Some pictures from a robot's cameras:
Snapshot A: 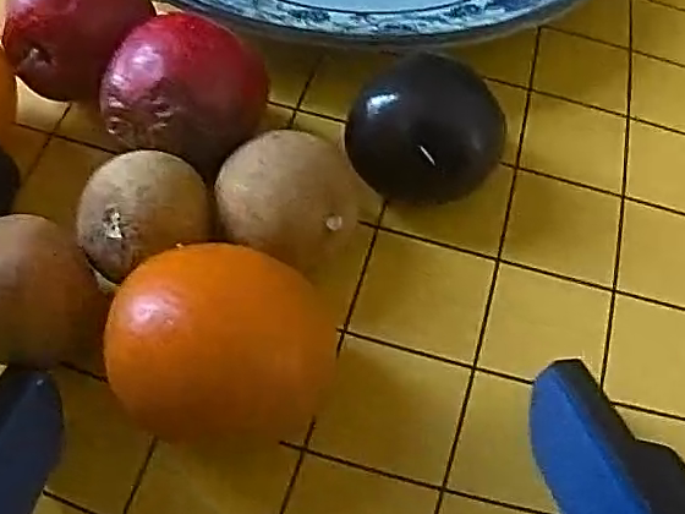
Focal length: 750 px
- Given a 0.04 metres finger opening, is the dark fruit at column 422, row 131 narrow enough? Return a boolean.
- true
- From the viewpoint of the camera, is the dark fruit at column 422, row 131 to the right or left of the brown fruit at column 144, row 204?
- right
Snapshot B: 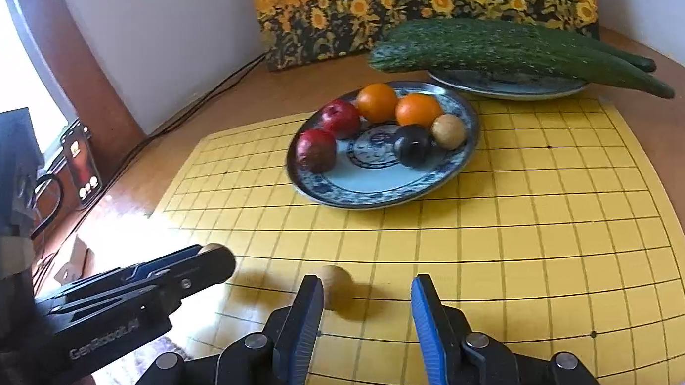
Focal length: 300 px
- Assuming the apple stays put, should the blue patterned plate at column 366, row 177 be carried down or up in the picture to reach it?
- up
